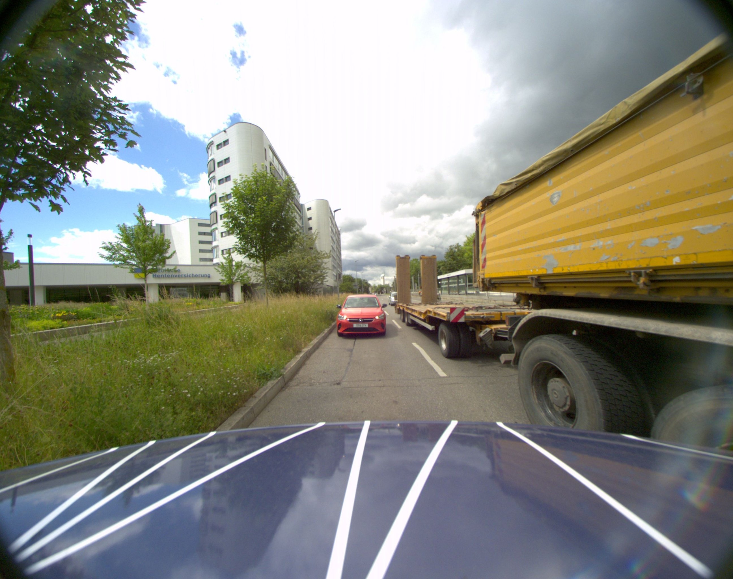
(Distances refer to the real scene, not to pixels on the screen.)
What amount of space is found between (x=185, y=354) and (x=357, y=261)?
5192 centimetres

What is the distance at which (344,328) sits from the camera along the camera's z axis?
27.4 ft

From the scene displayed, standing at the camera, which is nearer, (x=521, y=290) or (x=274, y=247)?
(x=521, y=290)

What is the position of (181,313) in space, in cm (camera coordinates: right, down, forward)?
(-522, 60, 720)

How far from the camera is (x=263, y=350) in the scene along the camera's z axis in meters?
5.27

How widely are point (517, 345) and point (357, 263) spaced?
5438cm

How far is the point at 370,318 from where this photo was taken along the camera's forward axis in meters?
8.71

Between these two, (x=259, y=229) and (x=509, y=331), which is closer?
(x=509, y=331)

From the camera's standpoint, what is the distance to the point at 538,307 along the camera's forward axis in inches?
93.7

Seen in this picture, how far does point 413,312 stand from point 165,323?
23.4 feet

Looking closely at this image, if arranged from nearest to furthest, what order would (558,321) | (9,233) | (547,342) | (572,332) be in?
(572,332)
(547,342)
(558,321)
(9,233)

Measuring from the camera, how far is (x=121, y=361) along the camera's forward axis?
4.94m

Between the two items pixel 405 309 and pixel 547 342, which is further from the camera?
pixel 405 309

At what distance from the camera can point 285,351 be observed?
5.90 metres

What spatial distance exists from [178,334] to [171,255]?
1414 centimetres

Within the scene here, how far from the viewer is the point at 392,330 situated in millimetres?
10759

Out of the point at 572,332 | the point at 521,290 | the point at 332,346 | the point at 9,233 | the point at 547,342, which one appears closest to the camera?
the point at 572,332

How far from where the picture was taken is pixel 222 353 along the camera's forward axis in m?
5.56

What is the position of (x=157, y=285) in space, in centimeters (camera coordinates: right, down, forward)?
(-2771, -88, 3395)

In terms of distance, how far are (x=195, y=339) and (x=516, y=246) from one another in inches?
244

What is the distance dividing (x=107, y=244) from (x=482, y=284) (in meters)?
20.1

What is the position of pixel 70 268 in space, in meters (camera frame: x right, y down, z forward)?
(-33.65, -2.73, 29.08)

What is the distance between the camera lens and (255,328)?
647 cm
